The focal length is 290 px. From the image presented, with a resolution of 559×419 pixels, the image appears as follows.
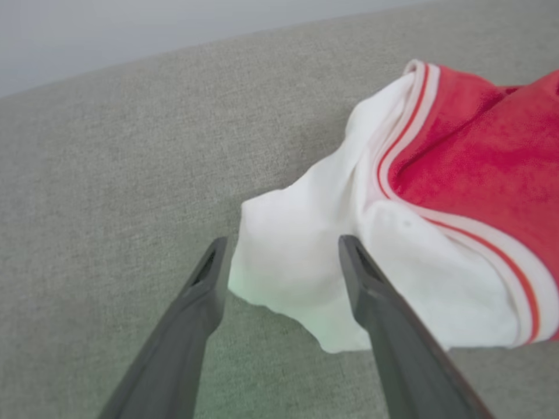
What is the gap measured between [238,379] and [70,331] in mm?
105

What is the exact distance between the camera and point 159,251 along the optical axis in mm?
182

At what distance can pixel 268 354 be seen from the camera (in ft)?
0.493

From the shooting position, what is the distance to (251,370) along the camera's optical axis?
0.486 ft

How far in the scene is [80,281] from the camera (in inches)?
7.15

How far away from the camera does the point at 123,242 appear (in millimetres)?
188

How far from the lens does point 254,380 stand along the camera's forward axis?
0.480ft

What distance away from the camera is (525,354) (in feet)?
0.444

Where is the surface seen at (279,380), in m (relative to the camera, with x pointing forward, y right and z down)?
(0.145, 0.000, 0.085)

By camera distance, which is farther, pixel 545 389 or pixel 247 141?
pixel 247 141

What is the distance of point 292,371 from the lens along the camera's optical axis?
146 mm

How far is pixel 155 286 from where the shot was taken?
173 mm

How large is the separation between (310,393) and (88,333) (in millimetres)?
129

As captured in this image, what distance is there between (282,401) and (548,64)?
293 millimetres

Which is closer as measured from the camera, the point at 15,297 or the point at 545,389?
the point at 545,389

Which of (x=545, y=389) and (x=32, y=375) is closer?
(x=545, y=389)

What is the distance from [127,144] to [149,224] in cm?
6.9

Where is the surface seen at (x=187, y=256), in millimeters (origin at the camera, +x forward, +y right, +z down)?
(178, -56, 28)

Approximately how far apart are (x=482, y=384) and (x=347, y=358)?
0.064 metres

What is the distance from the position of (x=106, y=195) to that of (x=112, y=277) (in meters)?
0.060

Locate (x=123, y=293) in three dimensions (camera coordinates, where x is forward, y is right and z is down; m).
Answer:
(0.174, -0.093, 0.050)
